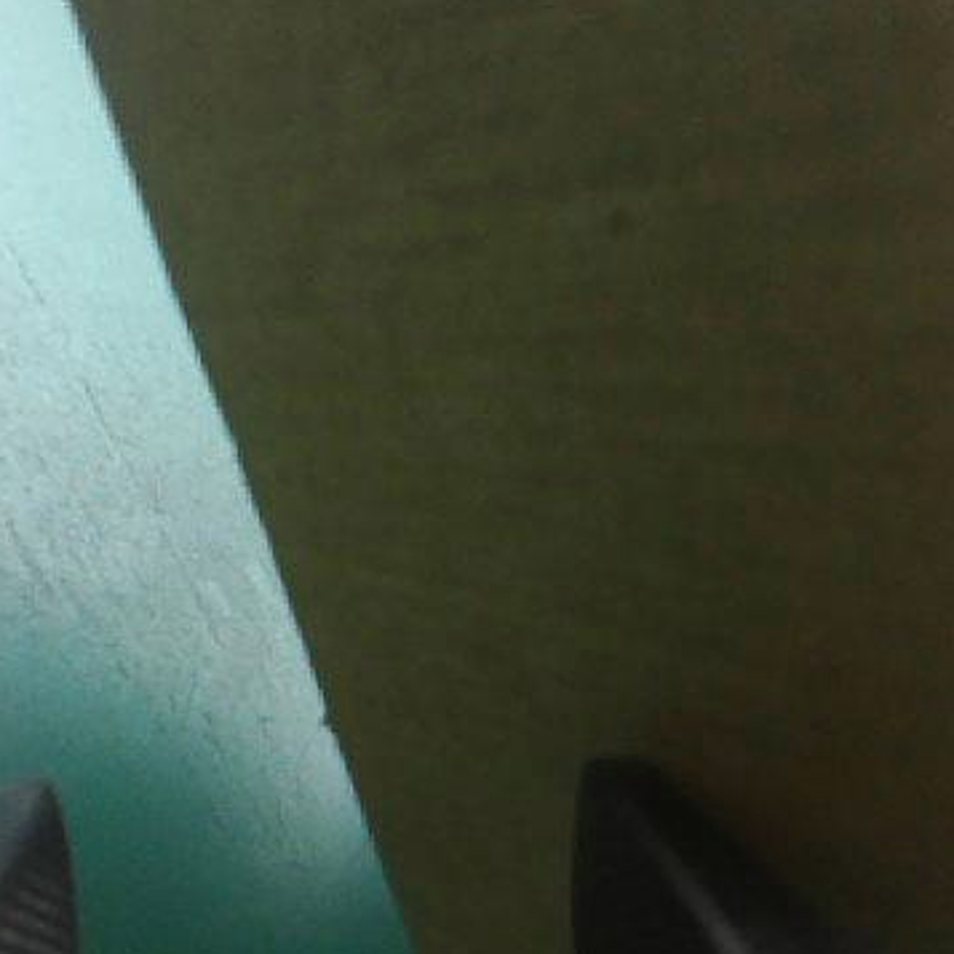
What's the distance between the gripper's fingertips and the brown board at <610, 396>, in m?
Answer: roughly 0.050 m
